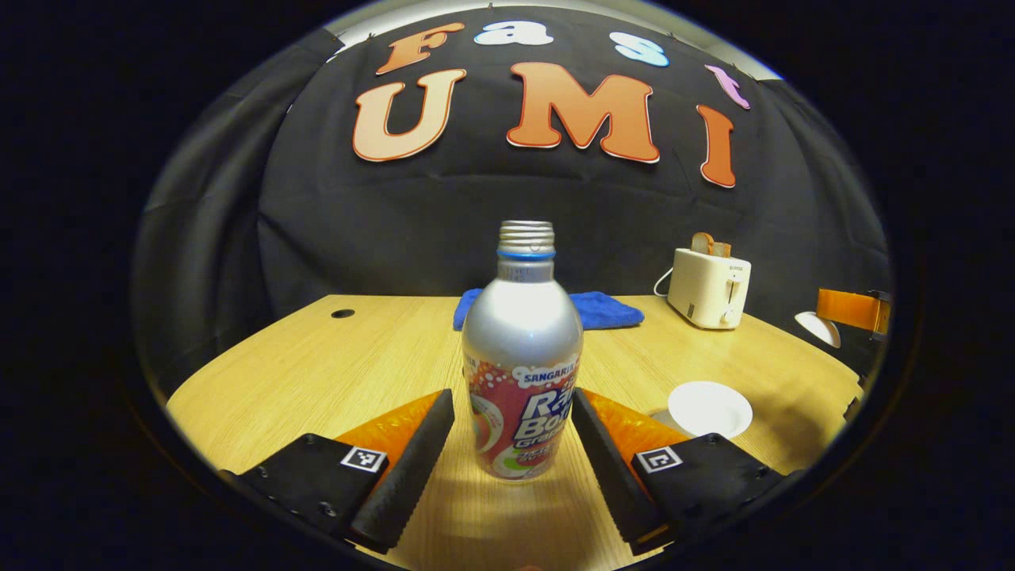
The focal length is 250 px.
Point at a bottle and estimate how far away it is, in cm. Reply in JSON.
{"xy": [523, 322], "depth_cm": 10.6}
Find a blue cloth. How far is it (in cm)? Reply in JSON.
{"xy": [604, 314], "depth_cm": 44.8}
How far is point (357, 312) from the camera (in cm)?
48.6
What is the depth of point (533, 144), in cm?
47.5
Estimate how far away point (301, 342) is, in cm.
32.3
